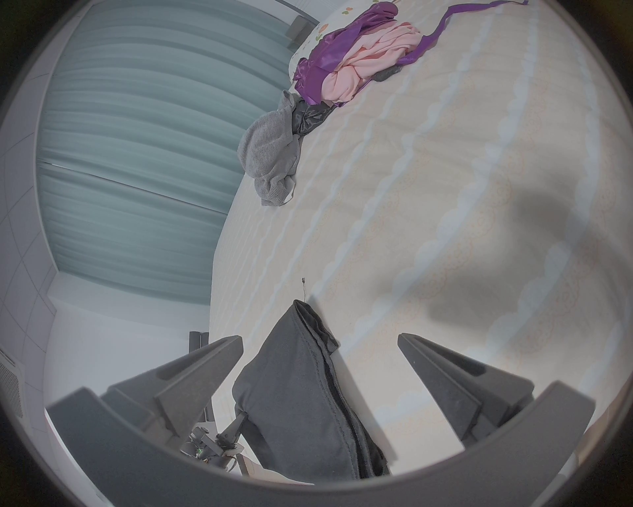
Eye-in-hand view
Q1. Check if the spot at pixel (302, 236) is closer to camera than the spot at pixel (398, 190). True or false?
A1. false

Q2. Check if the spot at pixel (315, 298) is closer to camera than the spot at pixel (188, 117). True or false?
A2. true

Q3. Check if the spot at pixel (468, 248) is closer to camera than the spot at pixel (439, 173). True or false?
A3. true

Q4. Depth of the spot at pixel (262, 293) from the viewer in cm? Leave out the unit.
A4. 34.3

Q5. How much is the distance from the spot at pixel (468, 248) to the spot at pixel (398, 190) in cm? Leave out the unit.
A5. 8.2

